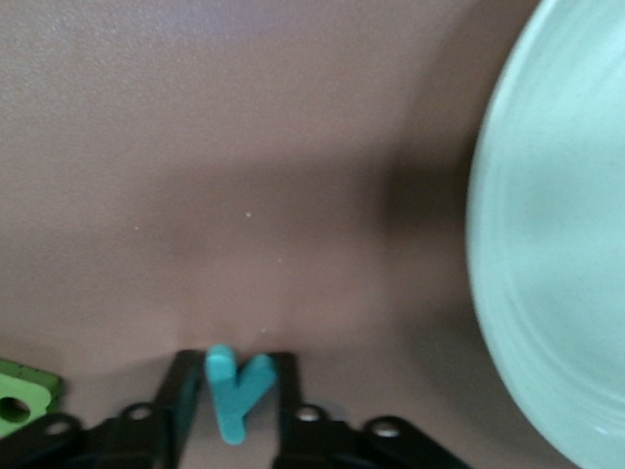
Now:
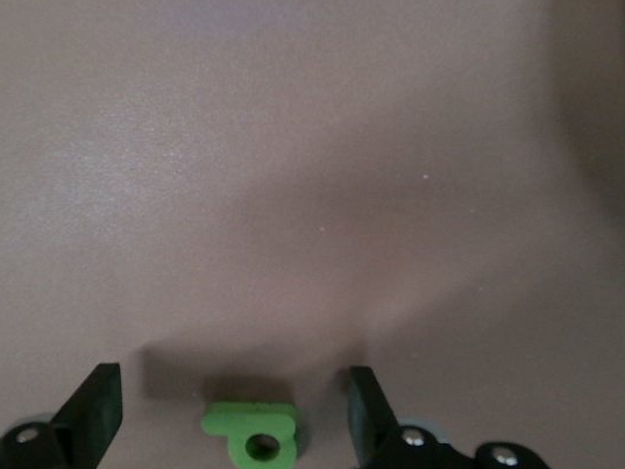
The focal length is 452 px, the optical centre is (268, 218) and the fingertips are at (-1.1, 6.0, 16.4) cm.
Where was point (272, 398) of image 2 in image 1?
[39, 367]
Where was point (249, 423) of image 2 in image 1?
[6, 385]
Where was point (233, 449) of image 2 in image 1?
out of view
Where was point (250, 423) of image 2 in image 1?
[7, 385]
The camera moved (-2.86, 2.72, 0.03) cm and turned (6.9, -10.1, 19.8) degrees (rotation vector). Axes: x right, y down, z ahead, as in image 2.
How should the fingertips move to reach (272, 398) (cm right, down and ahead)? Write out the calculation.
Same point in image 1: (39, 367)
Lens distortion: small
Without the rotation = (39, 367) rotated by (-6.9, 10.1, -19.8) degrees = (192, 474)
Shift in x = 192 − 272 = -80 px
Pixels from centre = 192 − 268 = -76 px
Depth = (focal length × move right − pixels from centre × move ahead) / shift = (452 × (-2.86) − (-76) × 0.03) / (-80) = (-1292.72 − (-2.28)) / (-80) = -1290.44 / (-80) = 16.1 cm
Right of the camera = (x − centre x) × depth / focal length = (272 − 268) × 16.1 / 452 = 0.1 cm
Down from the camera = (y − centre y) × depth / focal length = (398 − 218) × 16.1 / 452 = 6.4 cm
Offset = (right, down, depth) − fingertips = (0.1, 6.4, 16.1) − (-1.1, 6.0, 16.4) = (1.2, 0.4, -0.3) cm
Between the fingers? yes
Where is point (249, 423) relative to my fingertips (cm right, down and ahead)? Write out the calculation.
Same point in image 1: (6, 385)
Lens distortion: small
Without the rotation = (6, 385) rotated by (-6.9, 10.1, -19.8) degrees = (168, 501)
Shift in x = 168 − 249 = -81 px
Pixels from centre = 168 − 268 = -100 px
Depth = (focal length × move right − pixels from centre × move ahead) / shift = (452 × (-2.86) − (-100) × 0.03) / (-81) = (-1292.72 − (-3)) / (-81) = -1289.72 / (-81) = 15.9 cm
Right of the camera = (x − centre x) × depth / focal length = (249 − 268) × 15.9 / 452 = -0.7 cm
Down from the camera = (y − centre y) × depth / focal length = (423 − 218) × 15.9 / 452 = 7.2 cm
Offset = (right, down, depth) − fingertips = (-0.7, 7.2, 15.9) − (-1.1, 6.0, 16.4) = (0.4, 1.2, -0.5) cm
Between the fingers? maybe
